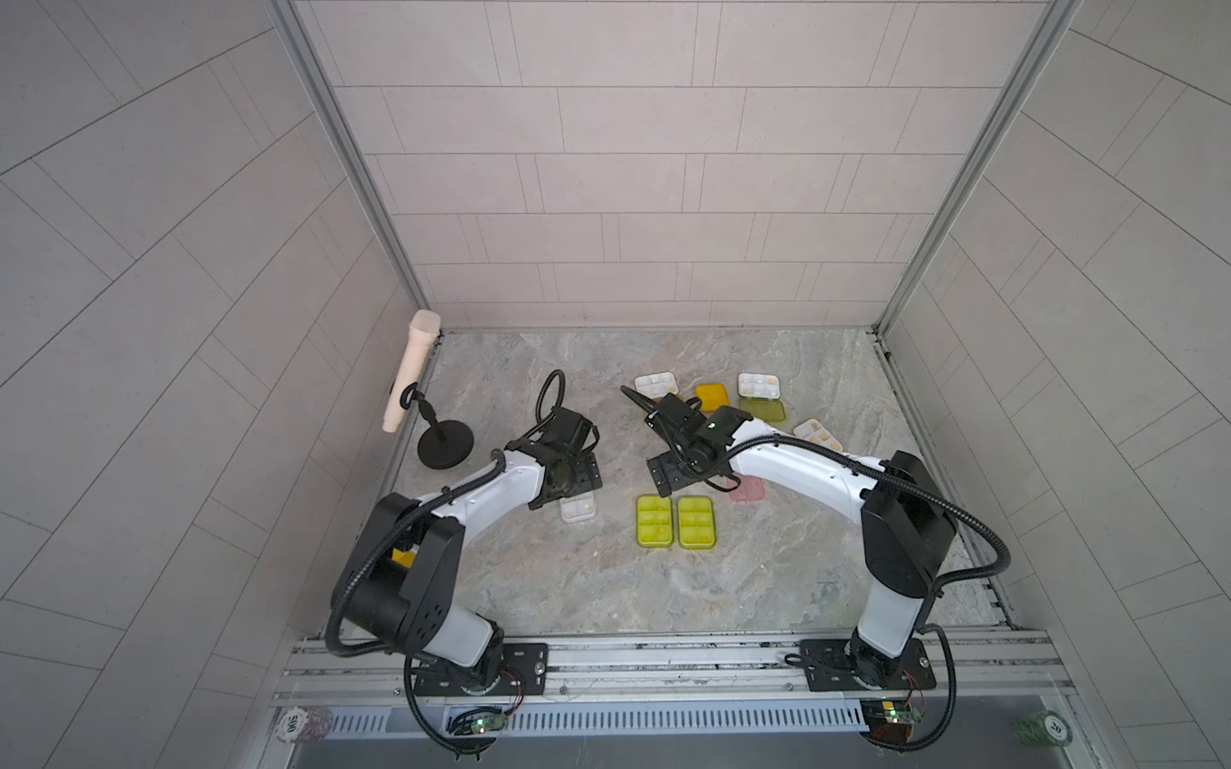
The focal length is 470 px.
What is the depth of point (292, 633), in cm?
74.4
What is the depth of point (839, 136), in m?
0.899
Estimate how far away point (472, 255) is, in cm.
109.2
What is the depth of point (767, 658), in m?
0.762
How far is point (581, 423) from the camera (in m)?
0.747
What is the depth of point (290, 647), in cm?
74.8
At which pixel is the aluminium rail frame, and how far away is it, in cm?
(585, 671), 74.3 cm
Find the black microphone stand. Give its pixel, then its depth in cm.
(447, 440), 101.3 cm
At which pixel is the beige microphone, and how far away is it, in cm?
(425, 325), 79.4 cm
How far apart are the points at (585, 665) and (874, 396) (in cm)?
82.1
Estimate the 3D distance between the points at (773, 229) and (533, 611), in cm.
89.9
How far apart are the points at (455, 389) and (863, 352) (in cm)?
100.2
